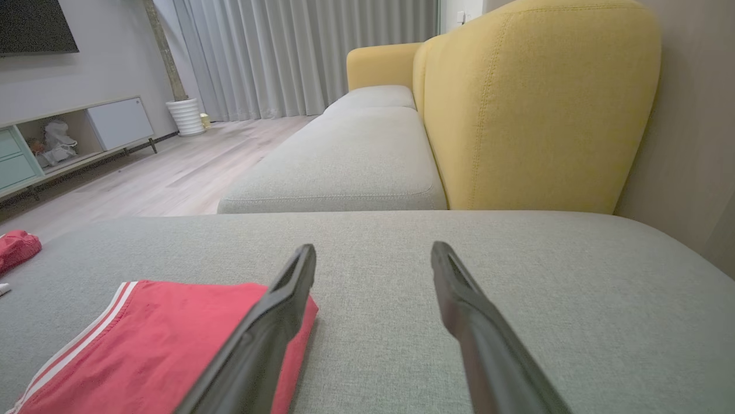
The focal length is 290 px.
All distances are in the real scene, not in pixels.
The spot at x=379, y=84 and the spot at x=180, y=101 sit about 214.2 cm from each other.
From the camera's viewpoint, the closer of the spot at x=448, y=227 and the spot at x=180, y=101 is the spot at x=448, y=227.
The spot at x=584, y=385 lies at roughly 20.0 cm from the camera.
